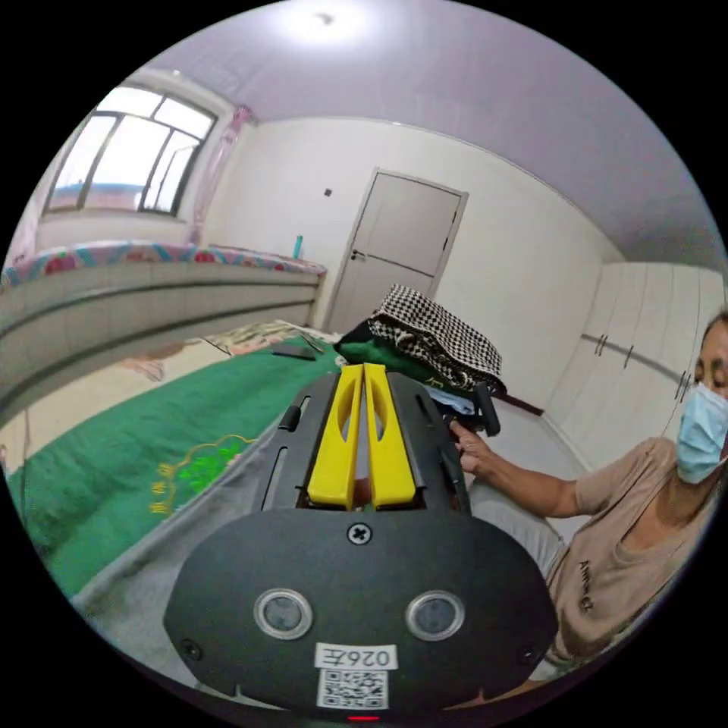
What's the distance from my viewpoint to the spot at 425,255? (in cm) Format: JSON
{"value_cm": 267.0}
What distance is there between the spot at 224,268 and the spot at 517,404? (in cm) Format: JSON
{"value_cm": 417.0}
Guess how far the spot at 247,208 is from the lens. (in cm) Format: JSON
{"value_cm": 272.7}
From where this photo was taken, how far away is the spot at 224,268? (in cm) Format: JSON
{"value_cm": 127.3}
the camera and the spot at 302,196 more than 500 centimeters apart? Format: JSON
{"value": false}
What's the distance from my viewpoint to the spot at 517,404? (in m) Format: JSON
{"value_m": 2.993}
